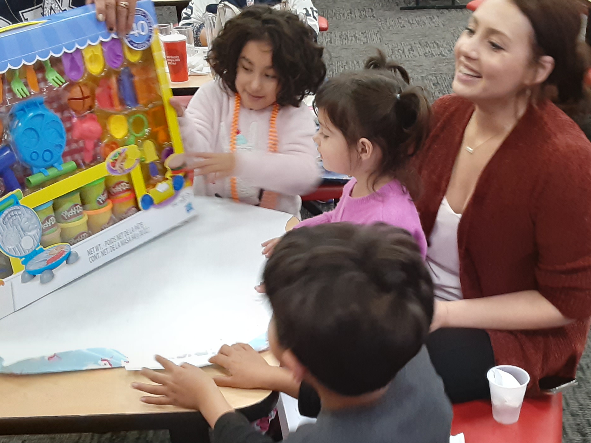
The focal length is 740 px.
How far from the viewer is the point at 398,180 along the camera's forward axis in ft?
5.02

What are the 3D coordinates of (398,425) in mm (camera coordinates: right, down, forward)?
(124, 247, 873)

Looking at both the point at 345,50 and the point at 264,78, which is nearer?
the point at 264,78

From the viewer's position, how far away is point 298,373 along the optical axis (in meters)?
0.89

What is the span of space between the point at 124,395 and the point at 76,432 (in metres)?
0.16

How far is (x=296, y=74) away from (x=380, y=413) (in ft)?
3.53

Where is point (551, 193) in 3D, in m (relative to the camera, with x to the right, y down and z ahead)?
(0.46, -0.05, 1.29)

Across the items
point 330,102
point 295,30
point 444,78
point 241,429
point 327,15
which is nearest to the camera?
point 241,429

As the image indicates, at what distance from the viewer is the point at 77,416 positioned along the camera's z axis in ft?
3.31

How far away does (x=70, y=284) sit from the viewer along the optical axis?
1.30m

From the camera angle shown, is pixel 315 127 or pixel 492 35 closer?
pixel 492 35

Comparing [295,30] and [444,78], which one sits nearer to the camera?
[295,30]

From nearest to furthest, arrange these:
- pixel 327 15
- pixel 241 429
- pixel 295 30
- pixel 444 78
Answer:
pixel 241 429 < pixel 295 30 < pixel 444 78 < pixel 327 15

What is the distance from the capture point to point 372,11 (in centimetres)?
674

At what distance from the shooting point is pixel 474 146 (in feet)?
5.07

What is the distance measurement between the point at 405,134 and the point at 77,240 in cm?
68

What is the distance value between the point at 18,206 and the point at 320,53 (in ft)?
3.10

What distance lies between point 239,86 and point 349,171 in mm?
423

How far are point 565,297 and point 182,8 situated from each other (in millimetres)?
3659

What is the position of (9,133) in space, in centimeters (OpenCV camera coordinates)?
(-43, -13, 119)

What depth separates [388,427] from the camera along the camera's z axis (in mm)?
866

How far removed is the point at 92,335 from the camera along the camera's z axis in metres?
1.17

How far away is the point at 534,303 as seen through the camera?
1.36m
